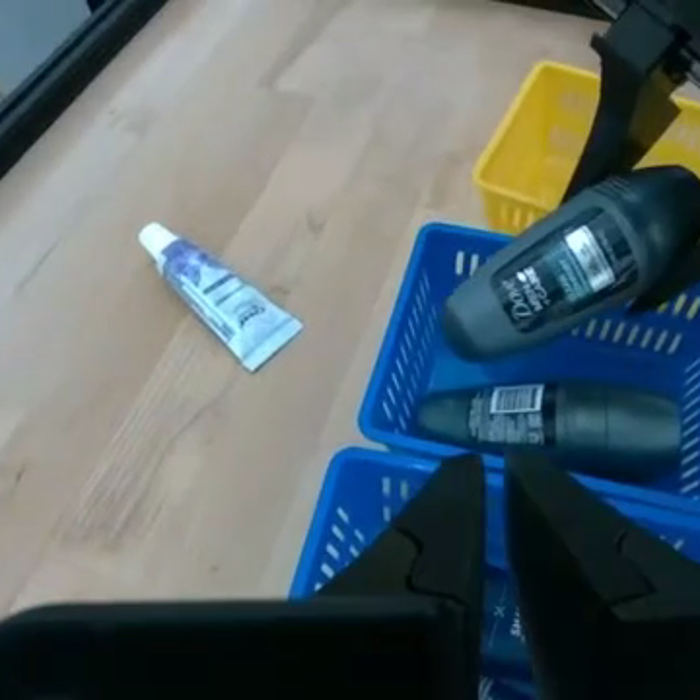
(1) If this photo were flipped top to bottom, would the white tube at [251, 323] appear to the left or right of the dark bottle at [592, 255]?
Solution: left
(2) Seen from the camera, which direction should I sweep my arm to get from the white tube over to the dark bottle at [592, 255]: right or left?
Solution: right
(3) If you stood in front of the camera looking at it, would the slotted blue plastic tray at [679, 350] be on your left?
Solution: yes
